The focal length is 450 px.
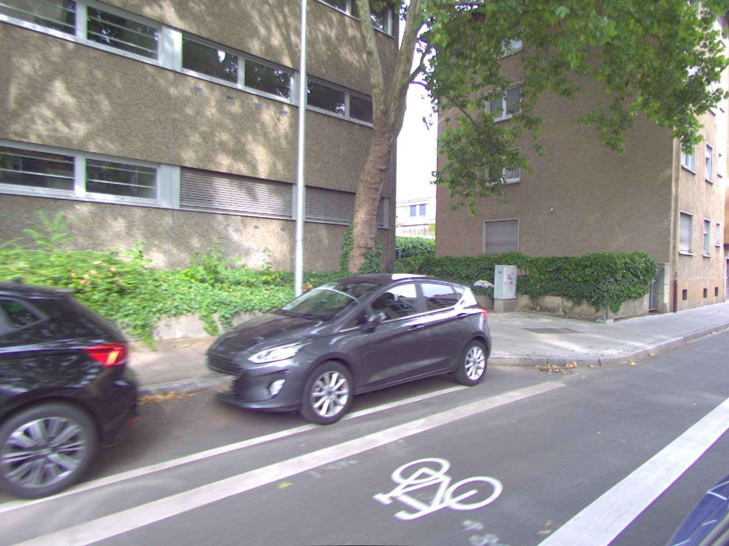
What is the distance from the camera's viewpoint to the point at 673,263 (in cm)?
1527

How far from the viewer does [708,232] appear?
750 inches

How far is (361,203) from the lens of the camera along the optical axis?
11.7 metres

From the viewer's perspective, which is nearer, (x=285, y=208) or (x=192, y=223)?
(x=192, y=223)

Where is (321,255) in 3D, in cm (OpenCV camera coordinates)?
(-152, -62, 1610)

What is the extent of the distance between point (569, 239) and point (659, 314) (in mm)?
4977

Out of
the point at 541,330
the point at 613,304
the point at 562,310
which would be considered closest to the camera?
the point at 541,330

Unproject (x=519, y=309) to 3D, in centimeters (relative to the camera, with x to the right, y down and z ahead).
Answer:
(462, 105, 1361)

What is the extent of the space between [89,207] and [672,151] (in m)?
17.9

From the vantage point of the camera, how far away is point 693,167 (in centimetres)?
1654

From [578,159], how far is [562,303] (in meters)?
7.47

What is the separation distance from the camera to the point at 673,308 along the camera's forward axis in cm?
1540

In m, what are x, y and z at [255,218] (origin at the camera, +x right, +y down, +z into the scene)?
(-3.47, -1.67, 14.36)

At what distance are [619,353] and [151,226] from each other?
11.5 m

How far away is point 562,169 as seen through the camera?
62.5 feet

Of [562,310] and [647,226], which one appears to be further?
[647,226]

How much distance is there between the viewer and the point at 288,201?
15329 mm

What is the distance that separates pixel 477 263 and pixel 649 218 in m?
6.44

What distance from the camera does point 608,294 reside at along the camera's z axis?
1196cm

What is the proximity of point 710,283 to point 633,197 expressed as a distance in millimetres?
5804

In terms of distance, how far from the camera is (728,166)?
20284 millimetres

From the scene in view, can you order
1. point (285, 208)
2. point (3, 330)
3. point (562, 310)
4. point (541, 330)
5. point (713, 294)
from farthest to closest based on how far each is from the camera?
1. point (713, 294)
2. point (285, 208)
3. point (562, 310)
4. point (541, 330)
5. point (3, 330)

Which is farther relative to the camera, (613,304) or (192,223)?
(192,223)
